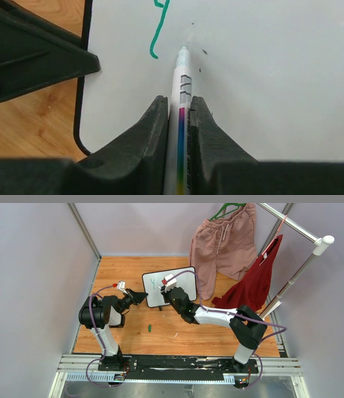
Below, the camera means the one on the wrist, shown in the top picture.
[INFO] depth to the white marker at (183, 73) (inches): 6.7
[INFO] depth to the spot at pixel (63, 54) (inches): 9.2
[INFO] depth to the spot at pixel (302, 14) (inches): 6.6
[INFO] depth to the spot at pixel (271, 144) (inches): 8.4
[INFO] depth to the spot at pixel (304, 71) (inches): 7.2
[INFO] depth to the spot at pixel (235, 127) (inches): 8.6
